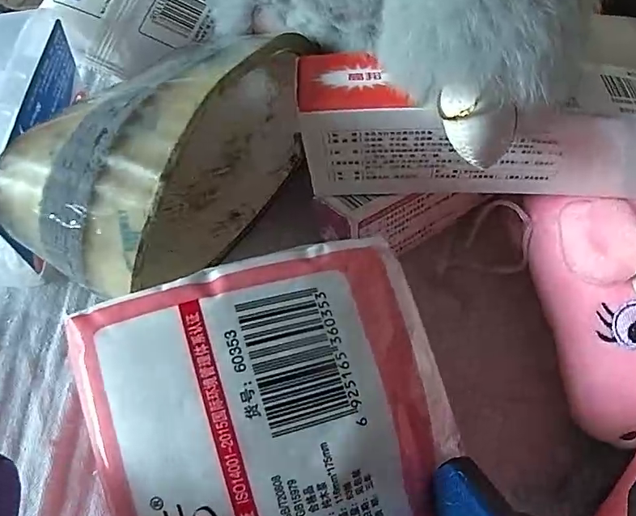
pixel (575, 197) depth estimate: 15 centimetres
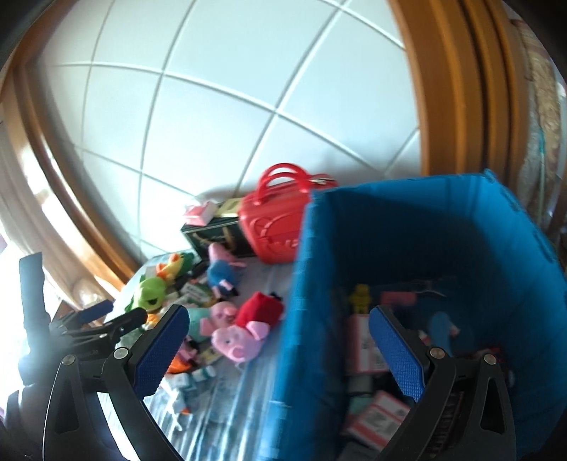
pixel (241, 276) depth estimate: 74 centimetres
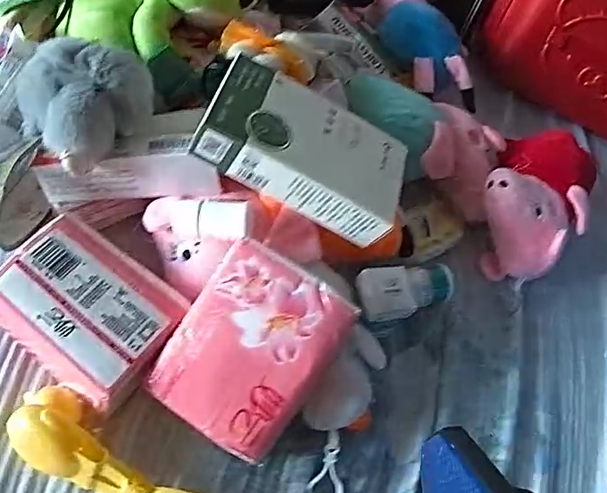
pixel (196, 220) depth estimate: 35 centimetres
